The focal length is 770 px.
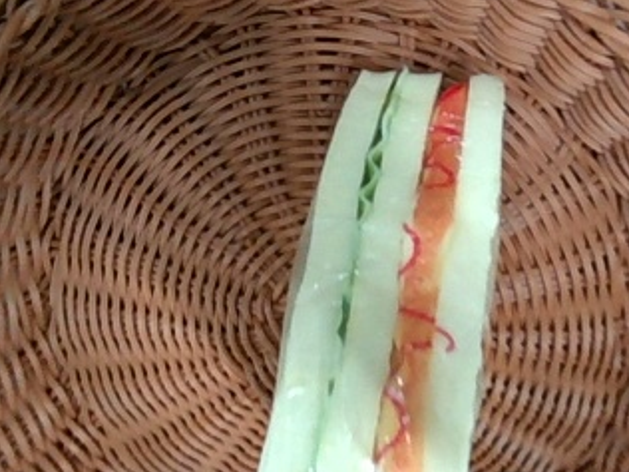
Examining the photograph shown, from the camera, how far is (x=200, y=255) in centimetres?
28.5

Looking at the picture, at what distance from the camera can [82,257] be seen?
294 millimetres

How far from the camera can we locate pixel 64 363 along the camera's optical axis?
0.310 meters

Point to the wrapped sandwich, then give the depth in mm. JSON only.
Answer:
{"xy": [385, 315], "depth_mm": 195}

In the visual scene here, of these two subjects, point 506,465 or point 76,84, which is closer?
point 76,84

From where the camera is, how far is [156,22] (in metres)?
0.253

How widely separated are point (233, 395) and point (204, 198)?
77 millimetres

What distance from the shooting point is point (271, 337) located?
0.951ft

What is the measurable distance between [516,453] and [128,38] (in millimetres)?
200

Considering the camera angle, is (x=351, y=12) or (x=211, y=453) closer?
(x=351, y=12)

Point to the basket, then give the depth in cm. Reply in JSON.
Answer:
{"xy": [76, 194], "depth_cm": 28.8}

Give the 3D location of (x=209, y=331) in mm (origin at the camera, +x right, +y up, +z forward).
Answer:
(-38, -35, 294)

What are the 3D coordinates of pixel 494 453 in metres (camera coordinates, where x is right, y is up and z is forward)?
(0.066, -0.079, 0.284)

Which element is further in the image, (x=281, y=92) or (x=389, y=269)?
(x=281, y=92)

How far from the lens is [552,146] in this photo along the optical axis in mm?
252

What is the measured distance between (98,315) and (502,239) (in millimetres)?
153

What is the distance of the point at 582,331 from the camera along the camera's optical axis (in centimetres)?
26.5

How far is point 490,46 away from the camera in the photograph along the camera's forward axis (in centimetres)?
24.2

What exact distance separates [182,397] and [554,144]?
167mm
